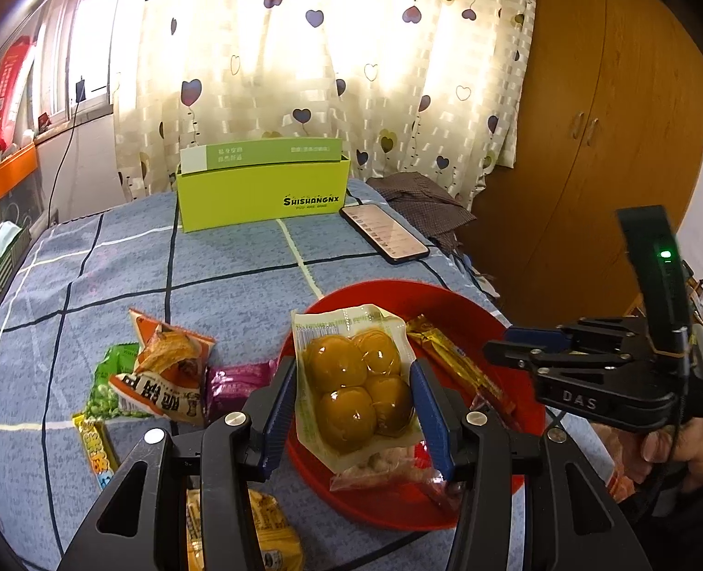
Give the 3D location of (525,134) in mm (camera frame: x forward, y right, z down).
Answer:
(738, 597, -525)

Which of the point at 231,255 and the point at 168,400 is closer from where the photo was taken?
the point at 168,400

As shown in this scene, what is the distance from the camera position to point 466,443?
6.9 cm

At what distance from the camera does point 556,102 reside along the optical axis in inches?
22.93

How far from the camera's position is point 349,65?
1.871 feet

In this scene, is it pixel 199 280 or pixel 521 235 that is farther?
pixel 521 235

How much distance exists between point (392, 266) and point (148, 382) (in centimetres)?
31.2

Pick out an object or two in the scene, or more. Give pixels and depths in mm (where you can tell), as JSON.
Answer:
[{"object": "phone", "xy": [385, 232], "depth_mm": 426}, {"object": "yellow stick", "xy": [95, 448]}, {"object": "red bowl", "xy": [481, 314], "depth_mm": 254}, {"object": "yellow bag", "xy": [267, 531]}, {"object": "bed", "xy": [226, 269], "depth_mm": 322}, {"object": "green box", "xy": [263, 193], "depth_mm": 393}]

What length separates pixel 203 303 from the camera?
0.27m

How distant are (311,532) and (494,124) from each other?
106.7 centimetres

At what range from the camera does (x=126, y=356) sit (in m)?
0.18

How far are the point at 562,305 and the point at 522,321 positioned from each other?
7.24 inches

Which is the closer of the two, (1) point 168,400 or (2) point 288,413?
(2) point 288,413

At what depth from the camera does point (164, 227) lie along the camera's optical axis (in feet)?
1.22

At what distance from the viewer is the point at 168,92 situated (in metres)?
0.42

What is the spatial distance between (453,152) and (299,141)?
2.170 ft

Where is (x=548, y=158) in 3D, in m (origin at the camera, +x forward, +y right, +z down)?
(0.690, 0.642, -0.419)

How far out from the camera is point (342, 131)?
716 millimetres
